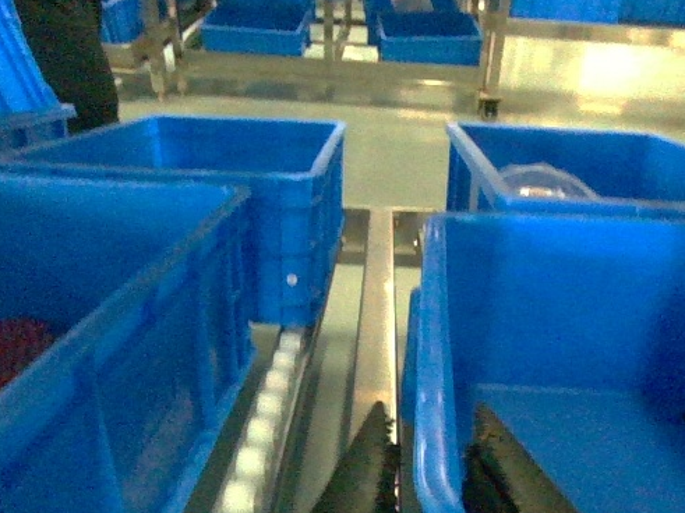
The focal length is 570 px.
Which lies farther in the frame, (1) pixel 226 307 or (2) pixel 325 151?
(2) pixel 325 151

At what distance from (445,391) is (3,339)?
449mm

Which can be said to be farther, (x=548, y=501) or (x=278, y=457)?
(x=278, y=457)

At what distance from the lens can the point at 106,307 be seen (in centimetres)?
28.7

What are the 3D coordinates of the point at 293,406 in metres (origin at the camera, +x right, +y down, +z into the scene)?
(-0.044, 0.137, 0.508)

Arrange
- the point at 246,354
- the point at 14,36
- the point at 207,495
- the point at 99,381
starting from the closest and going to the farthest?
the point at 99,381, the point at 207,495, the point at 246,354, the point at 14,36

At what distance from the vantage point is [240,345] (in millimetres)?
517

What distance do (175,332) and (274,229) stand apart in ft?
0.742

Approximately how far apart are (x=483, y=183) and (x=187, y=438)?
15.11 inches

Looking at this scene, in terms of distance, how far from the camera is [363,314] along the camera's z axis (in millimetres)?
622

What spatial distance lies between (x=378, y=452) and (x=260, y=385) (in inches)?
18.76

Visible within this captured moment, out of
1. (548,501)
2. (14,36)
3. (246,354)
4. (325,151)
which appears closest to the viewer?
(548,501)

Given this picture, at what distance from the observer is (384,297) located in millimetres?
692

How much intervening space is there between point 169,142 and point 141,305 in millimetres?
770

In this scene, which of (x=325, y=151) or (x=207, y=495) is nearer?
(x=207, y=495)

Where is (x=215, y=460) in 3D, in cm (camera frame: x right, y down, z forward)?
(-10.1, 16.3, 44.6)

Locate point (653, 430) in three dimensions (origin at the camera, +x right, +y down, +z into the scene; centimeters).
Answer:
(26.8, 15.0, 45.8)

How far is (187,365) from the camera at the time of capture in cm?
39.8

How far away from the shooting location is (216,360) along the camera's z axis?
0.455 m

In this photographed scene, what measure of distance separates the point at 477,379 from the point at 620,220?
0.629ft

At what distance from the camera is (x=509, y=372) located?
518mm

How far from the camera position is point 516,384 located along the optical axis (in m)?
0.520

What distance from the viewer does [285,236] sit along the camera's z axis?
0.582m
